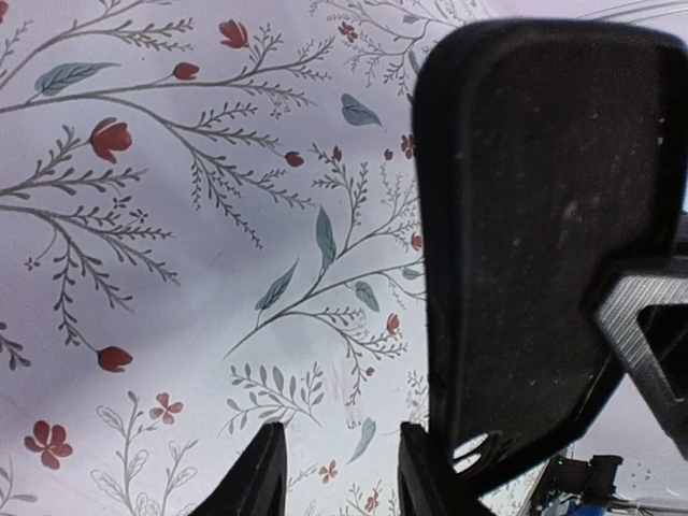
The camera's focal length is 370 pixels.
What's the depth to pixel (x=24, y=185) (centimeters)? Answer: 8.4cm
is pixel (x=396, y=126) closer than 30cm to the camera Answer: yes
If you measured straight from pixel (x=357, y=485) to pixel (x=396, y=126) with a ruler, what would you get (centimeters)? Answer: 21.2cm
